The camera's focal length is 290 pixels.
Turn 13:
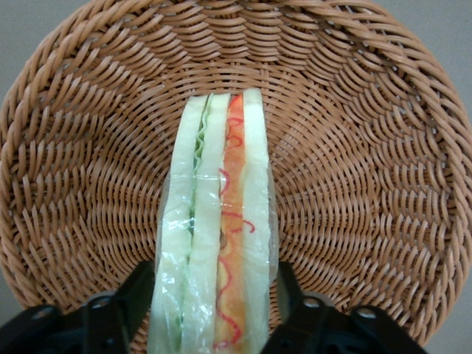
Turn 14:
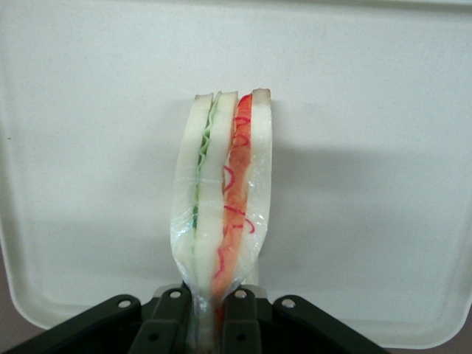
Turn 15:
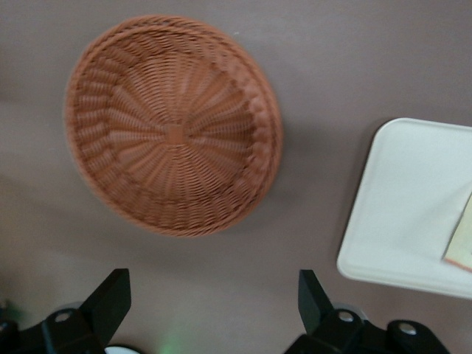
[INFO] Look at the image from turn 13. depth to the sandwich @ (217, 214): 0.13 m
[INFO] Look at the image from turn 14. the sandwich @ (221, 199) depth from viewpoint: 0.13 m
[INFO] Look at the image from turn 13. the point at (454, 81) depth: 0.20 m
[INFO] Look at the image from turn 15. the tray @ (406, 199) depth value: 0.42 m
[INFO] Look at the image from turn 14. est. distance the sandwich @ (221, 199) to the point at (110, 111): 0.13 m
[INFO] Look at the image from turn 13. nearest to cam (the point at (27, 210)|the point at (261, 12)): The point at (261, 12)
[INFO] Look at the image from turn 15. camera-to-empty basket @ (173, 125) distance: 0.41 m
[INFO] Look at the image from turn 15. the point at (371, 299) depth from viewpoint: 0.49 m
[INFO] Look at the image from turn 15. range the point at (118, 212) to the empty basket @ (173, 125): 0.15 m
